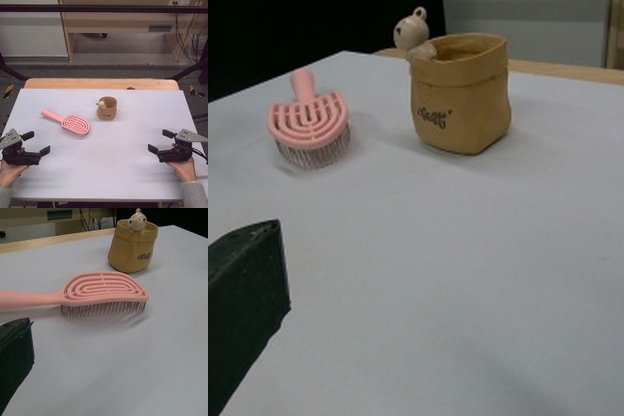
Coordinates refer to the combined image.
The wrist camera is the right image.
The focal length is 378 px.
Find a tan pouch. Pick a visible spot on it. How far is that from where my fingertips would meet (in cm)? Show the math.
Where the fingertips would meet: at (465, 229), depth ≈ 11.2 cm
Tan pouch: at (460, 92), depth ≈ 27.4 cm
Forward = object depth − fingertip depth = 27.4 − 11.2 = 16.2 cm
Right of the fingertips ≈ 0.9 cm
Down from the fingertips ≈ -9.0 cm
Straight-line distance = √(forward² + right² + down²) = √(16.2² + 0.9² + (-9.0)²) = 18.6 cm
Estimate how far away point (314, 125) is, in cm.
33.5
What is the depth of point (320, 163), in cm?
33.6
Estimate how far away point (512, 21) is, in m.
1.52
